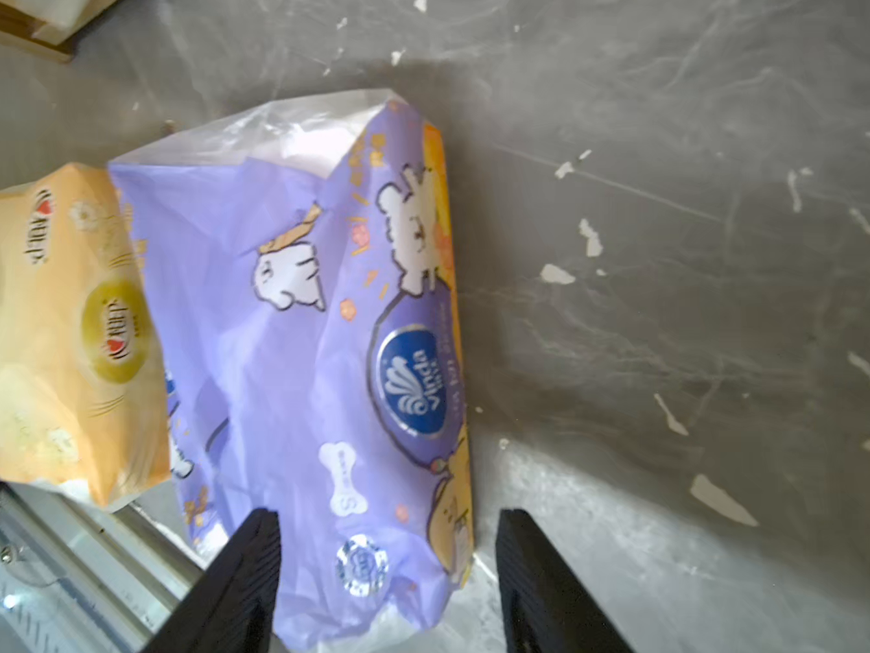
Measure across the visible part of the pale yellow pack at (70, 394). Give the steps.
True span ≈ 12.5 cm
Edges: (13, 188), (101, 506)
Apparent span = √((101 − 13)² + (506 − 188)²) = 330 px
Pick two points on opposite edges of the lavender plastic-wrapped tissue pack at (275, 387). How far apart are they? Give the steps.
True span ≈ 9.2 cm
Edges: (170, 409), (459, 349)
Apparent span = √((459 − 170)² + (409 − 349)²) = 295 px
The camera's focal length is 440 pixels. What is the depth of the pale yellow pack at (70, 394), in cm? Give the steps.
Distance from the camera = focal length × true span ÷ apparent span = 440 × 12.5 ÷ 330 = 16.7 cm
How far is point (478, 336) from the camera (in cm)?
14.6
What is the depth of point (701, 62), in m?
0.115
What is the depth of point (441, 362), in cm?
12.1
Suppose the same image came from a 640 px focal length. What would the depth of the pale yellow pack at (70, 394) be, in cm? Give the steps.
Distance from the camera = focal length × true span ÷ apparent span = 640 × 12.5 ÷ 330 = 24.2 cm
